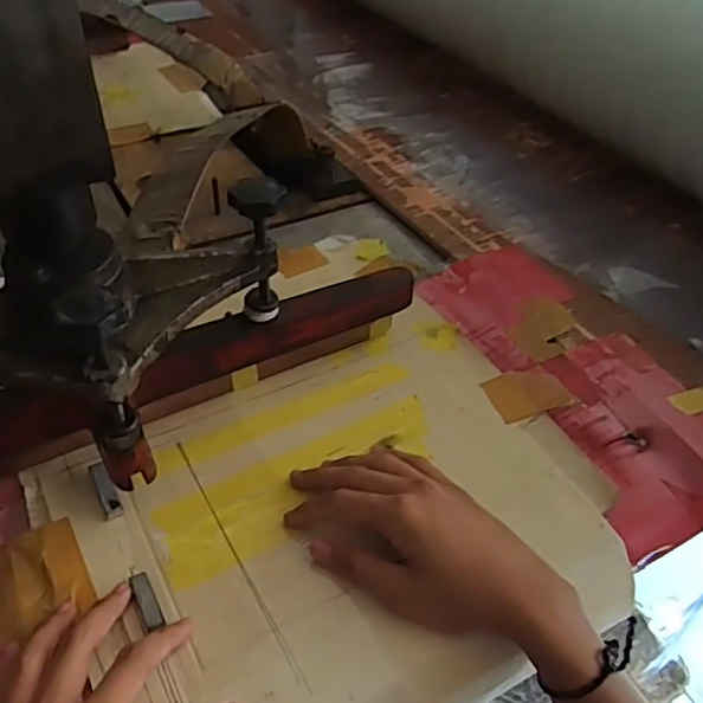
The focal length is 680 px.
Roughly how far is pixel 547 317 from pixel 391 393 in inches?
6.27

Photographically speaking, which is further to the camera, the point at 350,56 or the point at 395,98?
the point at 350,56

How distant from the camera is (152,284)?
41.3 centimetres

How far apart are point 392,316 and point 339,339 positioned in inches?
2.08

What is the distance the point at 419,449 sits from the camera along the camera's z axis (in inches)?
18.48

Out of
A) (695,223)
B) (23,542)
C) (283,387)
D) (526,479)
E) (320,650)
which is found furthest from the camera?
(695,223)

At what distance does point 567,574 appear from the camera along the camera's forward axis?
42.7 centimetres

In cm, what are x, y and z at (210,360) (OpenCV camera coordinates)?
(-10.0, 0.6, 48.0)

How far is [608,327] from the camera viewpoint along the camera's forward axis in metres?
0.56

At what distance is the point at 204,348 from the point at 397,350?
157mm

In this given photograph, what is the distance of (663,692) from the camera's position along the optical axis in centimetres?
118.1

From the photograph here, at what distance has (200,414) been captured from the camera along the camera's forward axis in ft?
1.62

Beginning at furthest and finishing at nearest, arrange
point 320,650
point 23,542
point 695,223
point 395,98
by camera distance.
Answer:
1. point 395,98
2. point 695,223
3. point 23,542
4. point 320,650

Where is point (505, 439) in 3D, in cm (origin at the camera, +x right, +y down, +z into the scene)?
(11.1, 6.3, 48.5)

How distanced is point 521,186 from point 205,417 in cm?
48.6

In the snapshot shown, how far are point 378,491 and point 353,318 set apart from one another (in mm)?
181

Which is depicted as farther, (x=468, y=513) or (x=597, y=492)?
(x=597, y=492)

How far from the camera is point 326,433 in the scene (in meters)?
0.49

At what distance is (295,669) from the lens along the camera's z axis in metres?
0.36

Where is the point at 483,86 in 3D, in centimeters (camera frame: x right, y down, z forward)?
(18.0, -36.0, 92.2)

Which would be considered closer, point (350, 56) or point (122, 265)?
point (122, 265)

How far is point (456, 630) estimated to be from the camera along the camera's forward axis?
1.218ft

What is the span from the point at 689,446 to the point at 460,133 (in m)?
0.52
